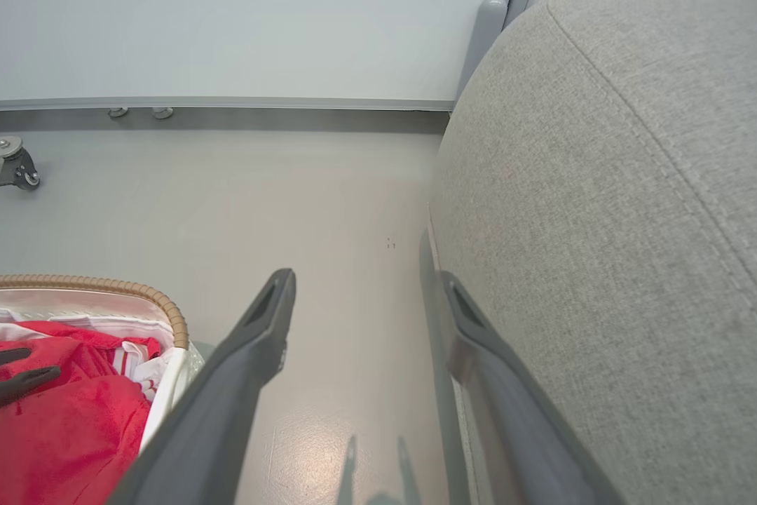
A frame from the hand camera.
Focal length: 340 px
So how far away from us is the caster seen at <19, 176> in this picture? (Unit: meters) Estimated at 0.524 meters.
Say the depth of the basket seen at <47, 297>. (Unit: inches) About 12.2 inches.
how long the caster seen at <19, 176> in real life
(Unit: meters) Probably 0.062 meters.
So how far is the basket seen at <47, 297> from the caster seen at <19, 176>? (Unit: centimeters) Straight line: 36.2 centimeters.
